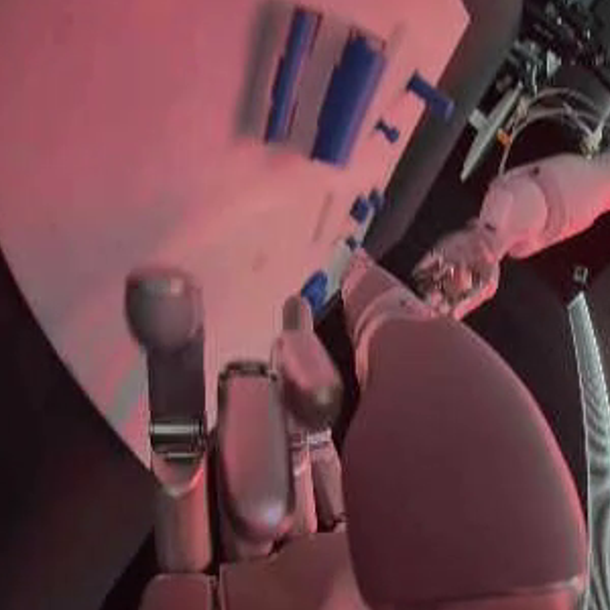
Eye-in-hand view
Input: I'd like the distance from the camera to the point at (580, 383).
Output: Estimated at 56.9 inches.
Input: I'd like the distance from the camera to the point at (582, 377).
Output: Estimated at 57.6 inches.
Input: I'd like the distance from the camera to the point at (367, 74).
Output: Estimated at 4.9 inches.
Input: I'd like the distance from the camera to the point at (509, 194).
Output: Estimated at 12.8 inches.
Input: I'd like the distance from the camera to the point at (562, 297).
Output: Estimated at 79.1 inches.
